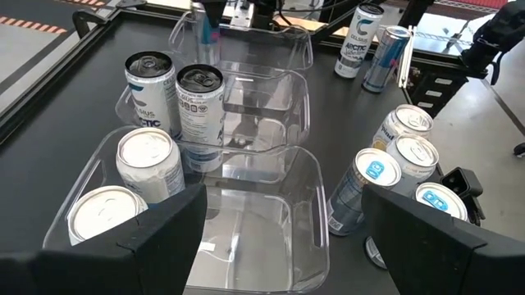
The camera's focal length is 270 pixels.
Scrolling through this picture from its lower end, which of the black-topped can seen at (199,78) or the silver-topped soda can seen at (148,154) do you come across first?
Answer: the silver-topped soda can
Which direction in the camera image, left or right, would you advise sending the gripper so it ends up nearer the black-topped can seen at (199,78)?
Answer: left
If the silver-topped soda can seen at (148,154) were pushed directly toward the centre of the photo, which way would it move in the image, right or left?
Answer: right
